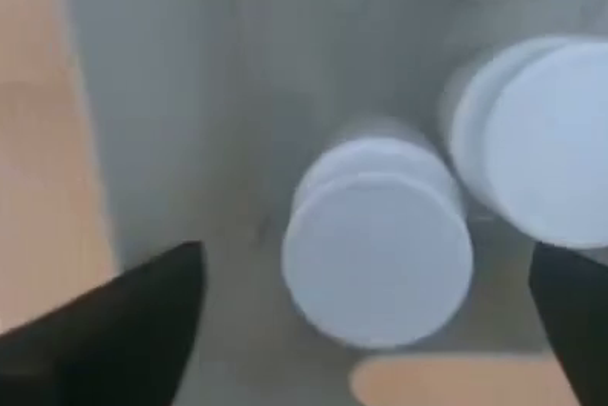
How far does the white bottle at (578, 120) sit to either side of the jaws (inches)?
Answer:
1.5 in to the right
